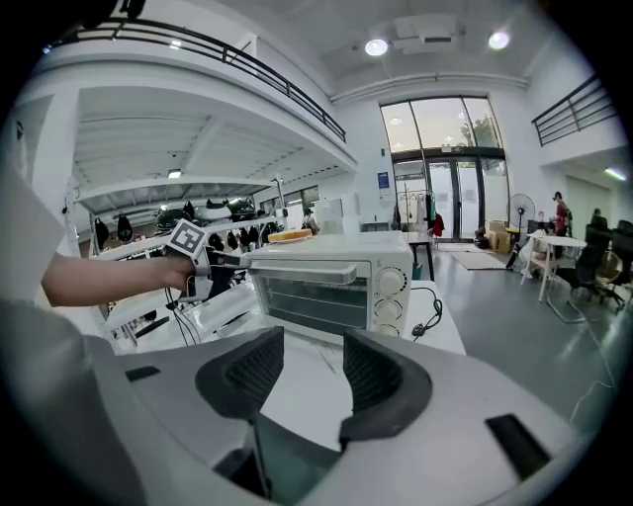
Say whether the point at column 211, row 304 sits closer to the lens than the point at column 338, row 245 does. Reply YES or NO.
NO

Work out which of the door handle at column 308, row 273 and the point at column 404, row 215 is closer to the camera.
the door handle at column 308, row 273

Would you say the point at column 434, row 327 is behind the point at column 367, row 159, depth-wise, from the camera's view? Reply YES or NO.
NO

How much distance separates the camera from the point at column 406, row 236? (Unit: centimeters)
166 cm

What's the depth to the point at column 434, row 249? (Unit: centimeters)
336 cm

